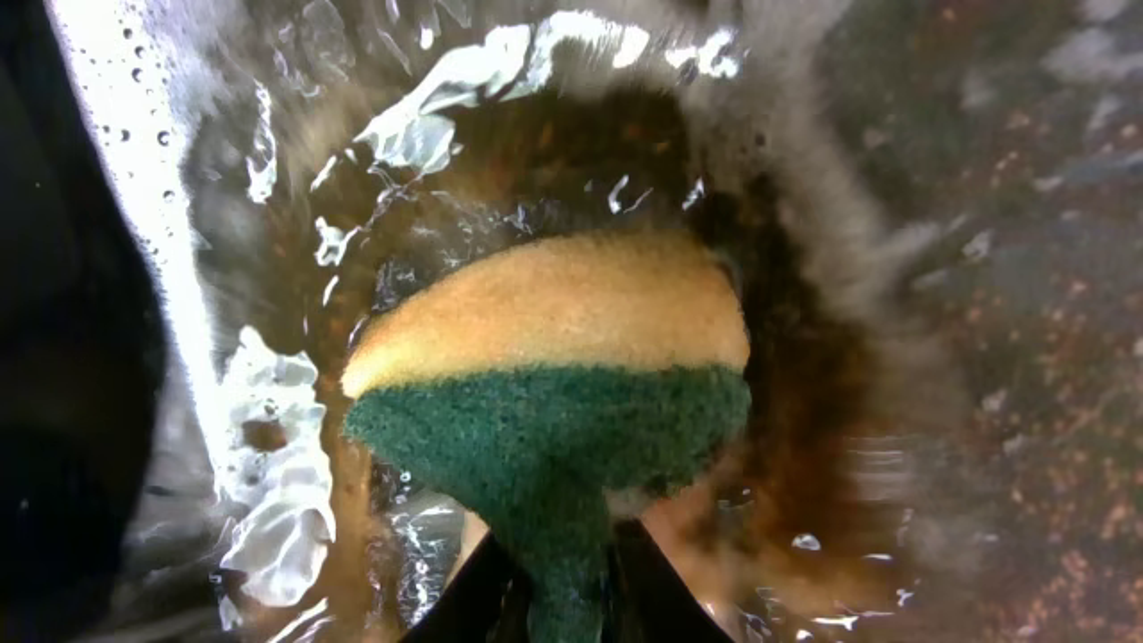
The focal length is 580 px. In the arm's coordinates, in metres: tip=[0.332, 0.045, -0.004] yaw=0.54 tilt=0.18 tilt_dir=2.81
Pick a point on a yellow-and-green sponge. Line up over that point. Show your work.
Yellow-and-green sponge: pixel (556, 374)
Going straight down, the gripper lands at: (565, 532)
Gap right in the picture: about 0.000 m
Gap up in the picture: about 0.031 m
Picture right, in the arm's axes = (cos(yaw), sin(yaw)) = (cos(0.54), sin(0.54)) = (0.858, 0.514)
Picture up, in the arm's axes = (-sin(yaw), cos(yaw)) = (-0.514, 0.858)
Move = gap right * picture right + gap up * picture up = 0.000 * (0.858, 0.514) + 0.031 * (-0.514, 0.858) = (-0.016, 0.027) m
Goal = tip + move = (0.332, 0.045) + (-0.016, 0.027) = (0.316, 0.072) m
Distance to move = sqrt((-0.016)^2 + 0.027^2) = 0.031 m
Lined up before moving (within 0.02 m)? 0.031 >= 0.02, so no
